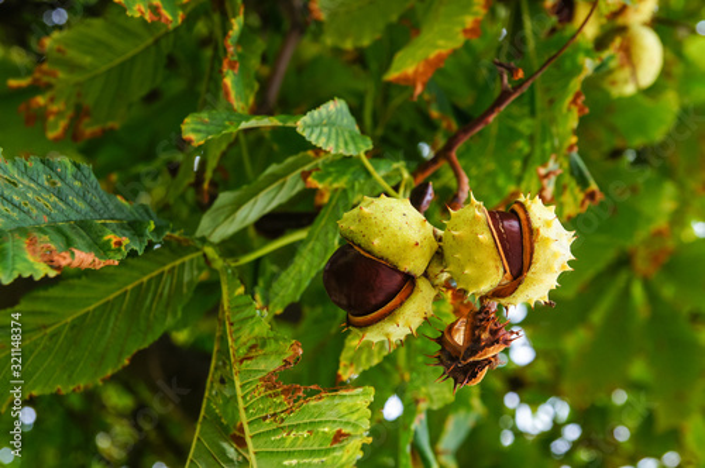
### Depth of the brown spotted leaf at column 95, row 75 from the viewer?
55.9 centimeters

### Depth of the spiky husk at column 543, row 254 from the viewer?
39.0 centimeters

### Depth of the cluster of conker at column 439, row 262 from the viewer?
40.2 centimeters

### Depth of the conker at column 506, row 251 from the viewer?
38.8 centimeters

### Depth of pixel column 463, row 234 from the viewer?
38.5 centimeters

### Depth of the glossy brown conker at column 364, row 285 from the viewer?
39.2 centimeters

